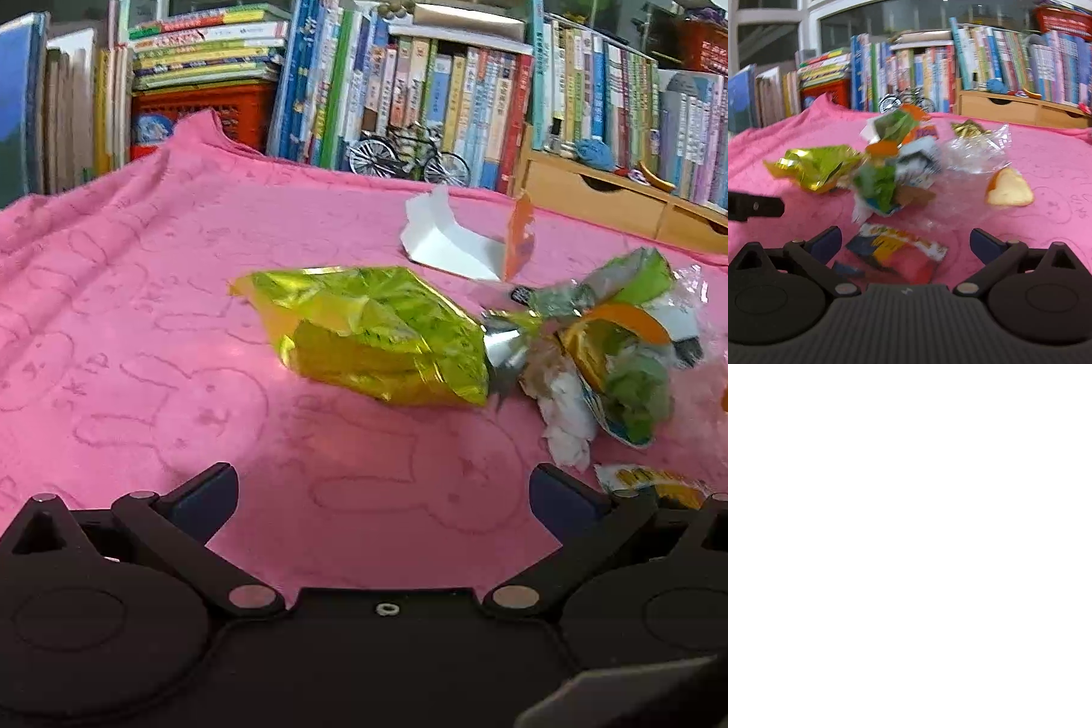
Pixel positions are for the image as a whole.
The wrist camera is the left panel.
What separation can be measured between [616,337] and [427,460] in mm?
118

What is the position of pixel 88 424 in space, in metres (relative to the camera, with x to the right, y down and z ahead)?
(-0.148, 0.032, 0.208)

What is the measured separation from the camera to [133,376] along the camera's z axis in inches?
9.45

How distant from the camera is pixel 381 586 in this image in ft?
0.54

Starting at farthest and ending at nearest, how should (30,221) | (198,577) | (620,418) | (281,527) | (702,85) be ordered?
1. (702,85)
2. (30,221)
3. (620,418)
4. (281,527)
5. (198,577)

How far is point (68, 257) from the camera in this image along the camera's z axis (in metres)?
0.31

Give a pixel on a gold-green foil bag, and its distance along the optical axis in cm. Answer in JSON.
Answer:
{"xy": [378, 334], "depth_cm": 20.0}

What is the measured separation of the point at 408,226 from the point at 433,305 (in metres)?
0.14

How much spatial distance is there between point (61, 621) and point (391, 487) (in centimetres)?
16.8

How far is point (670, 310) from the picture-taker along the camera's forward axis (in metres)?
0.21

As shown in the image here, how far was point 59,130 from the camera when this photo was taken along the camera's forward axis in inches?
15.13

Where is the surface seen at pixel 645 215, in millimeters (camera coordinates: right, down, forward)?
(429, -229, 566)

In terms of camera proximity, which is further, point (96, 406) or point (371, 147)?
point (371, 147)

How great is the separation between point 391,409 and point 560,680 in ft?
0.67

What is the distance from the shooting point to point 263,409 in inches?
9.16

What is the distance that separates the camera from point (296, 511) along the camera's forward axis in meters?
0.19

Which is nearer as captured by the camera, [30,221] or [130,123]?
[30,221]

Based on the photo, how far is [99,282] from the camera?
317 mm
